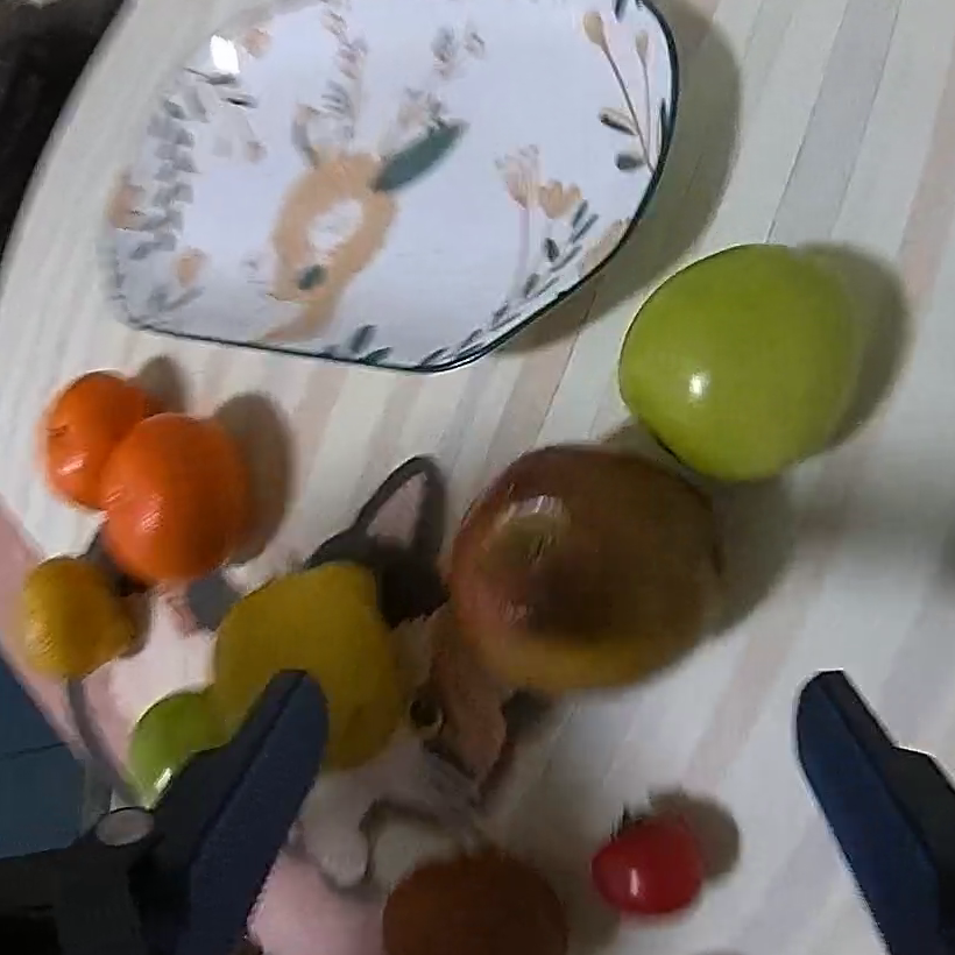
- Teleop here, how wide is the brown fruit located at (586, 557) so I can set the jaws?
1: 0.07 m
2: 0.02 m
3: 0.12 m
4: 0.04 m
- 1: 0.07 m
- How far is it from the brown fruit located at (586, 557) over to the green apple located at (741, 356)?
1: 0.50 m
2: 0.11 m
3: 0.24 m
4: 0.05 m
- 4: 0.05 m
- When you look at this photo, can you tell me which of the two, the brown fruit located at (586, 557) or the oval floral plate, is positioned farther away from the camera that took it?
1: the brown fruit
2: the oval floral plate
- 2: the oval floral plate
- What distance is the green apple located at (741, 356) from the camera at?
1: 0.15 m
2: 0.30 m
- 1: 0.15 m
